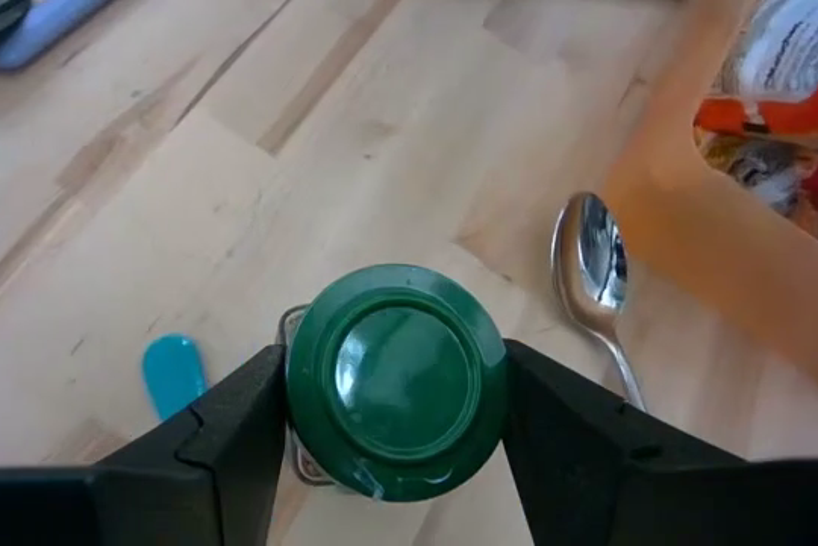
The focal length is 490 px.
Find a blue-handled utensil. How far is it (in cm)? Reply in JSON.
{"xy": [173, 373], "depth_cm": 18.4}
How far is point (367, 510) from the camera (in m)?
0.187
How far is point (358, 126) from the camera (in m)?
0.235
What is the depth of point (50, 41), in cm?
21.3
